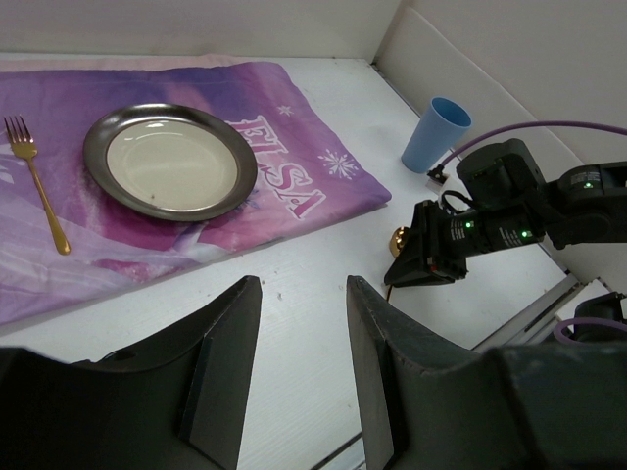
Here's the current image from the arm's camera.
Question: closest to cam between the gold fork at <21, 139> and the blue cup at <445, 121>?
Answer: the gold fork

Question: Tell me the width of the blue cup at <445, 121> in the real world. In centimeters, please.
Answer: 7 cm

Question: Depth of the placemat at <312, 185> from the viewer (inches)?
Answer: 24 in

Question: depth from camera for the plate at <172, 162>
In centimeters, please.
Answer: 54 cm

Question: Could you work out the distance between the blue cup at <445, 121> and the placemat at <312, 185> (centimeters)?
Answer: 26 cm

